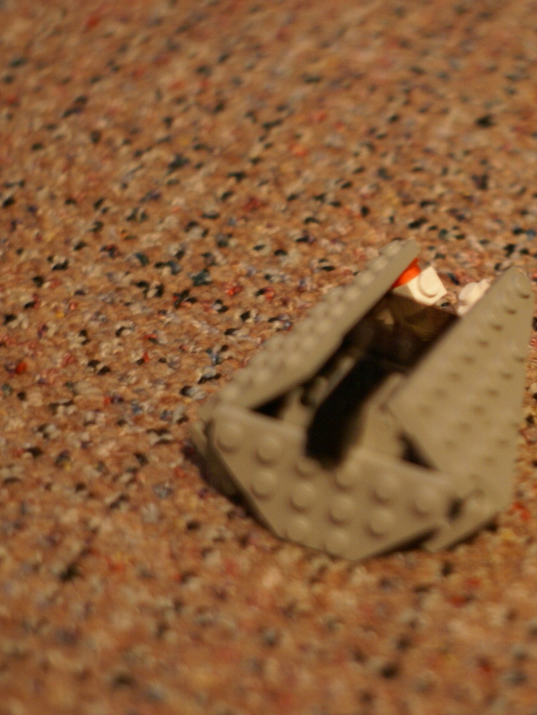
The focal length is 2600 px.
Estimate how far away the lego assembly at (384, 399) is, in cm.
52.4
